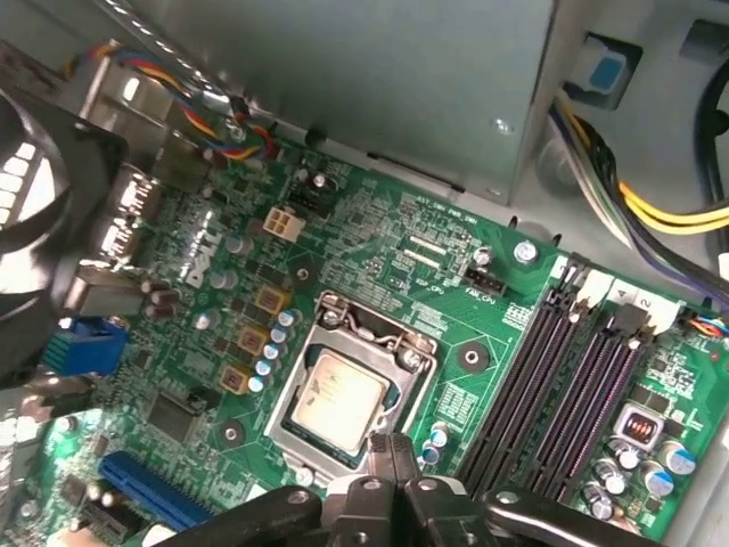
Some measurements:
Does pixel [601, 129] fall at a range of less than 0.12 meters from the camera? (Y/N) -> N
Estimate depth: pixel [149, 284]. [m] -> ~0.196 meters
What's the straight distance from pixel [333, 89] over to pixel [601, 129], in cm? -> ~10.4 centimeters
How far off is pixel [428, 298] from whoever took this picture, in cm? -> ~17.3 centimeters
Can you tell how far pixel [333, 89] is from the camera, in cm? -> ~14.3 centimeters
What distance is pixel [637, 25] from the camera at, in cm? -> ~16.6 centimeters
